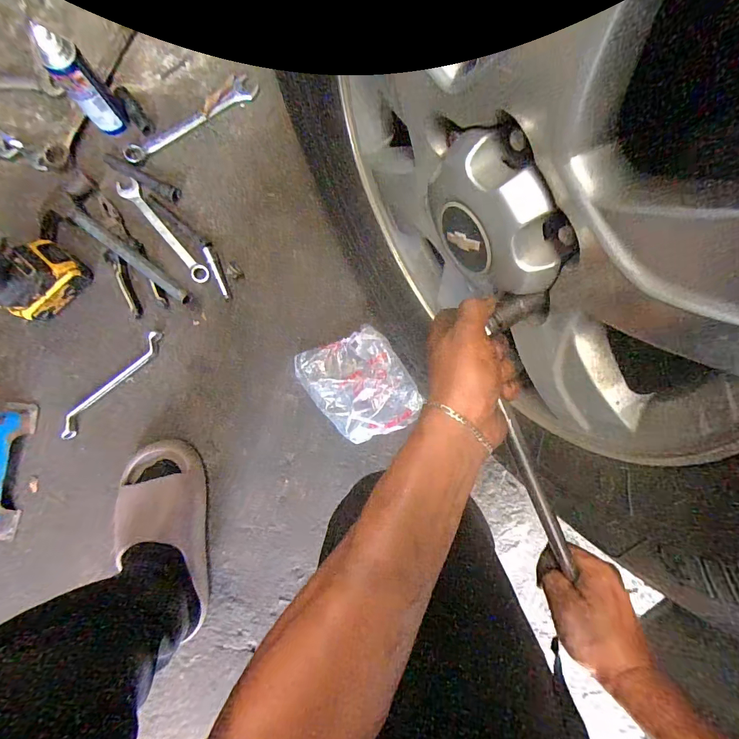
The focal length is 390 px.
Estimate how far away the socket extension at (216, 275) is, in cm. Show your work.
Edges: (205, 245), (230, 298)
Real size parallel to the image plane: about 9.6 cm
Size in the image = sqrt((230 - 205)^2 + (298 - 245)^2) = 59 px
Depth = focal length * real size / size in the image = 390 * 9.6 / 59 = 63.5 cm
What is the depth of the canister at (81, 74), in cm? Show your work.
Edges: (31, 23), (121, 134)
Real size parallel to the image plane: about 21.7 cm
Size in the image = sqrt((121 - 31)^2 + (134 - 23)^2) = 143 px
Depth = focal length * real size / size in the image = 390 * 21.7 / 143 = 59.2 cm
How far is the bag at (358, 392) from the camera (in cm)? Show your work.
Edges: (331, 343), (390, 434)
Real size parallel to the image plane: about 17.8 cm
Size in the image = sqrt((390 - 331)^2 + (434 - 343)^2) = 108 px
Depth = focal length * real size / size in the image = 390 * 17.8 / 108 = 64.3 cm
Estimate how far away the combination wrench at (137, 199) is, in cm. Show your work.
Edges: (120, 181), (207, 281)
Real size parallel to the image plane: about 22.2 cm
Size in the image = sqrt((207 - 120)^2 + (281 - 181)^2) = 133 px
Depth = focal length * real size / size in the image = 390 * 22.2 / 133 = 65.1 cm
